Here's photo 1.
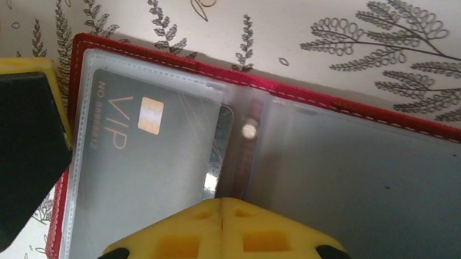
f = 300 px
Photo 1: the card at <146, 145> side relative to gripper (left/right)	left
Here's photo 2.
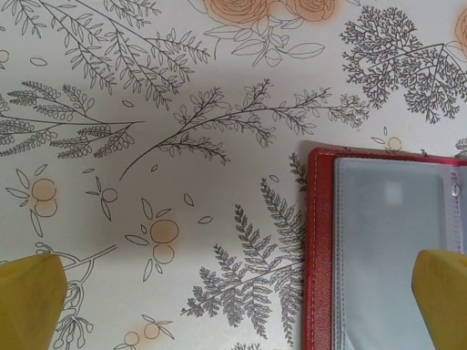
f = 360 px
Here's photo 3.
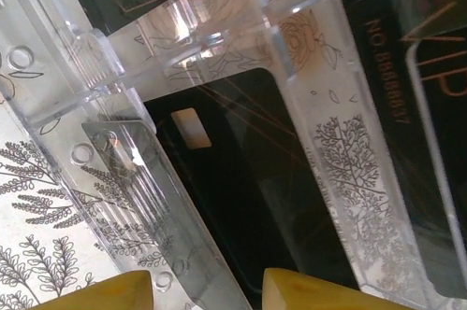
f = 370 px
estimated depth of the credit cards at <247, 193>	3.6 in
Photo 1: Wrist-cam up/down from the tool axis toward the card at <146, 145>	up
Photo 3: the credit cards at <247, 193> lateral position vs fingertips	0.4 in to the right
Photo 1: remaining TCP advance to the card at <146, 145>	0.8 in
